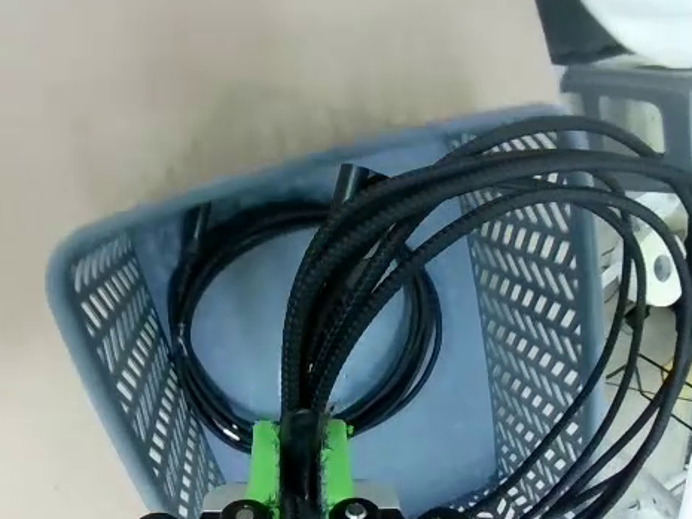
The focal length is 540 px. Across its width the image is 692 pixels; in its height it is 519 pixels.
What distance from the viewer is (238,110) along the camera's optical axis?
11.65 inches

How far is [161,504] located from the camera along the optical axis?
20.2 cm

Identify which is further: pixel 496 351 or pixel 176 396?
pixel 496 351

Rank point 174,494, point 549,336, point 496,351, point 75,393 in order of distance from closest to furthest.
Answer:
1. point 174,494
2. point 549,336
3. point 75,393
4. point 496,351

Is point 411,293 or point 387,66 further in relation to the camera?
point 411,293

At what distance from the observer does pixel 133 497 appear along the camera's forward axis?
0.334 m

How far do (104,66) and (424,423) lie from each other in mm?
312

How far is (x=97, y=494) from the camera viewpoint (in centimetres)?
32.7

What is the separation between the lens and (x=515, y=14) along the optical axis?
1.050ft

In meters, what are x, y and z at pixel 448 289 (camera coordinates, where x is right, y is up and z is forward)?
(0.067, -0.019, 0.347)

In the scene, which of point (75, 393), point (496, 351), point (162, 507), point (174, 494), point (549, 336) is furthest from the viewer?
point (496, 351)

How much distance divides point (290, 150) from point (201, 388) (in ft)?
0.499

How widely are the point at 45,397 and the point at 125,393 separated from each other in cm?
14.4

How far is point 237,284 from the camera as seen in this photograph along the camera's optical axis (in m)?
0.314

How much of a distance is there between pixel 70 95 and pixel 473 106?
0.798 feet

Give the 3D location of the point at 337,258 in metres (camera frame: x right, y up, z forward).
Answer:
(-0.002, 0.000, 0.130)

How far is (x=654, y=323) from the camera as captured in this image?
1.523 metres

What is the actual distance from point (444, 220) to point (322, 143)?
0.089 metres

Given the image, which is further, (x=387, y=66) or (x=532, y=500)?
(x=532, y=500)

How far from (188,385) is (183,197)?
0.552 ft

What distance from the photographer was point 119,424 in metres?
0.191

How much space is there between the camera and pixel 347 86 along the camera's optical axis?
307 millimetres

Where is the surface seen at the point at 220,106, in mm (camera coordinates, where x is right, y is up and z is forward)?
(-70, 88, 293)
